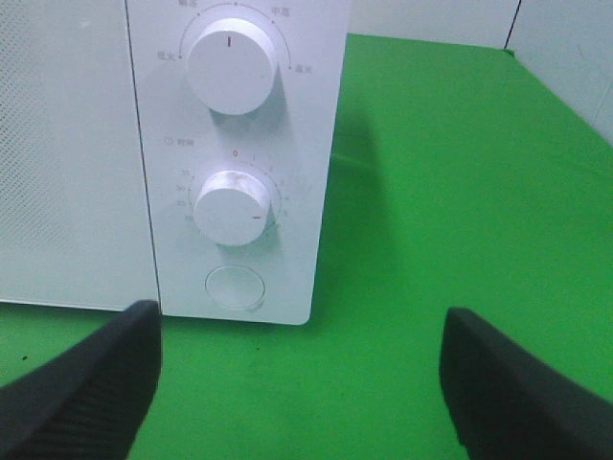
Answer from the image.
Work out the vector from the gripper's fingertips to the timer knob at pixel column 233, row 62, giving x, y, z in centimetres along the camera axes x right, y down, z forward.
(-3.1, -9.3, 7.8)
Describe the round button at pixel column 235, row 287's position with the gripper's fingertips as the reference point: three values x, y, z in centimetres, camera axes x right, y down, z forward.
(-4.3, 1.3, 16.5)
